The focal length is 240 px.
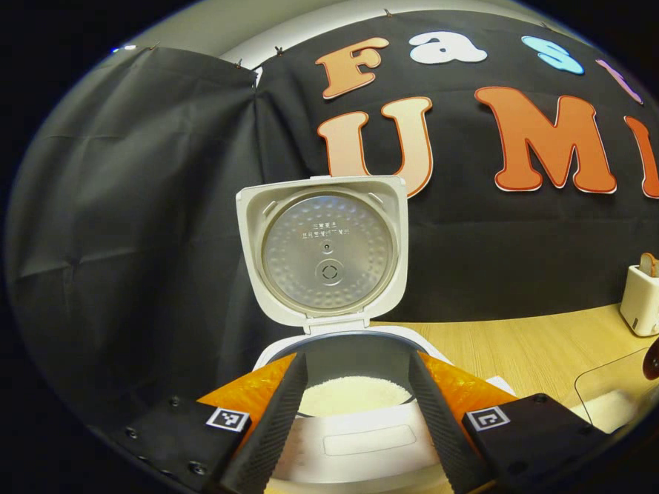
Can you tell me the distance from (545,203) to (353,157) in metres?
0.536

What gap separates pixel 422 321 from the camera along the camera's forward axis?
0.636 meters

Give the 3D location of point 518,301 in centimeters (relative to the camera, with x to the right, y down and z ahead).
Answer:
(49.7, 16.2, 46.6)

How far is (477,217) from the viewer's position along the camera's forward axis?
481 millimetres

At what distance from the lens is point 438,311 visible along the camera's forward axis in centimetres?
60.2

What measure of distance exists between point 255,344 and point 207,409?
0.760 metres

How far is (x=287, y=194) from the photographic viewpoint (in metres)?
0.330

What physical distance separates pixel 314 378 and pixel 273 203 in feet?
1.050

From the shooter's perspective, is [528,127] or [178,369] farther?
[178,369]

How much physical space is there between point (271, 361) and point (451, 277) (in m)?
0.493

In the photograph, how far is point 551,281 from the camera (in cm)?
39.4

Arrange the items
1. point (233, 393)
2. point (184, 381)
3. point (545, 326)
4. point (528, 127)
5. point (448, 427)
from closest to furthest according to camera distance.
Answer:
point (448, 427), point (233, 393), point (528, 127), point (545, 326), point (184, 381)

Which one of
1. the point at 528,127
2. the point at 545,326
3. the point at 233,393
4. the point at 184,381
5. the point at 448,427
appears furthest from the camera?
the point at 184,381

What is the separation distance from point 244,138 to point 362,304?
0.892 metres

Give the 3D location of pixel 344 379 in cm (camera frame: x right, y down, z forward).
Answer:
(1.9, 25.6, 34.6)

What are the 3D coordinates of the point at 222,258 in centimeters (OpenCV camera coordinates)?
(-35.4, 3.8, 73.0)

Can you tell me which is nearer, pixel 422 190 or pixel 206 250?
pixel 422 190

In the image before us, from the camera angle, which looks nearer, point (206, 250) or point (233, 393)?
point (233, 393)

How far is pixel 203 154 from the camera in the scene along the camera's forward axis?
68.9 cm

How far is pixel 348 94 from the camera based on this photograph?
0.615 metres

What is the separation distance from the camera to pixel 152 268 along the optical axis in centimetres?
52.4

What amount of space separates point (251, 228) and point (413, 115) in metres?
0.510

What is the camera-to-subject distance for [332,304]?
37.9 cm
